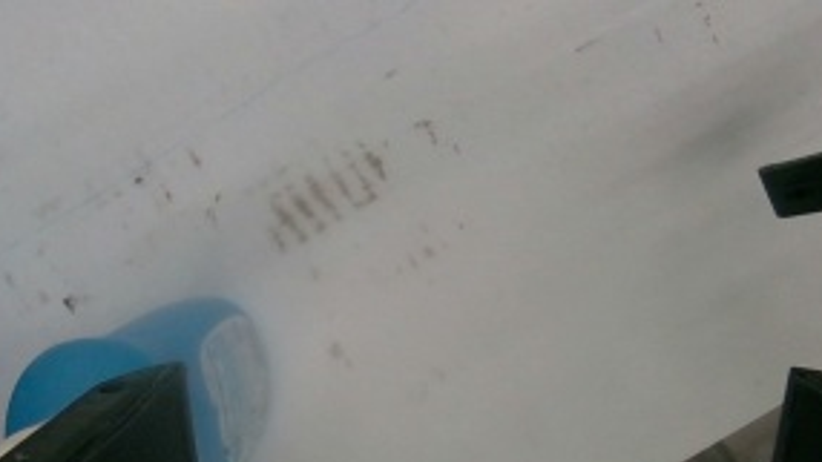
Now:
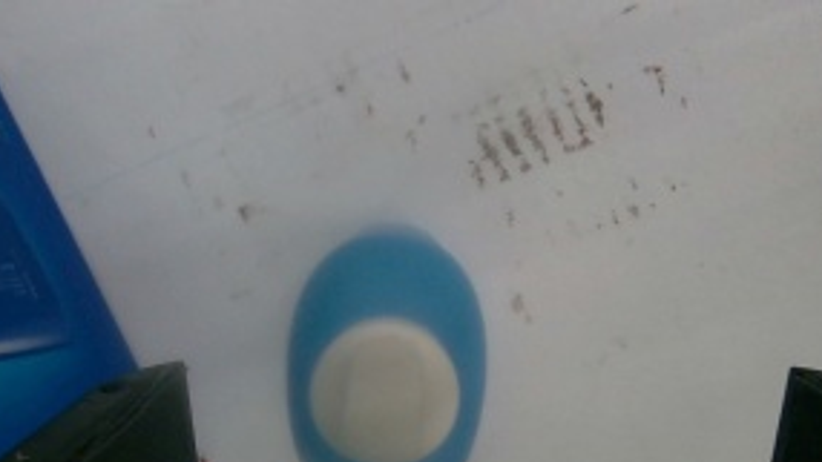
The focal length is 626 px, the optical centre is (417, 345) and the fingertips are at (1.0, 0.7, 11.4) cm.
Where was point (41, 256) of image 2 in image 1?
out of view
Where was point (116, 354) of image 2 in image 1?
out of view
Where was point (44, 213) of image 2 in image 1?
out of view
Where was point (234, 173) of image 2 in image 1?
[53, 269]
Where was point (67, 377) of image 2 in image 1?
out of view
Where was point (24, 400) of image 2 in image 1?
out of view
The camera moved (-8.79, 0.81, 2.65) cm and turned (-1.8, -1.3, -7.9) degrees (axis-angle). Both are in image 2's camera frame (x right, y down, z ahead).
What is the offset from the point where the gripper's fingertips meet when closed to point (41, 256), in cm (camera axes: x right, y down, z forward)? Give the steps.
Match in image 1: out of view, so can't triangulate
Depth by eye ≈ 27.4 cm
Right of the camera = (x - centre x) * depth / focal length = (41 - 417) * 27.4 / 626 = -16.5 cm
Down from the camera = (y - centre y) * depth / focal length = (256 - 345) * 27.4 / 626 = -3.9 cm
Offset = (right, down, depth) - fingertips = (-16.5, -3.9, 27.4) - (1.0, 0.7, 11.4) = (-17.5, -4.6, 16.0) cm
Between the fingers? no
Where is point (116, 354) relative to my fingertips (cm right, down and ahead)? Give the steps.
Match in image 1: out of view, so can't triangulate
Depth by eye ≈ 30.6 cm
Right of the camera = (x - centre x) * depth / focal length = (116 - 417) * 30.6 / 626 = -14.7 cm
Down from the camera = (y - centre y) * depth / focal length = (354 - 345) * 30.6 / 626 = 0.4 cm
Offset = (right, down, depth) - fingertips = (-14.7, 0.4, 30.6) - (1.0, 0.7, 11.4) = (-15.7, -0.3, 19.2) cm
Between the fingers? no
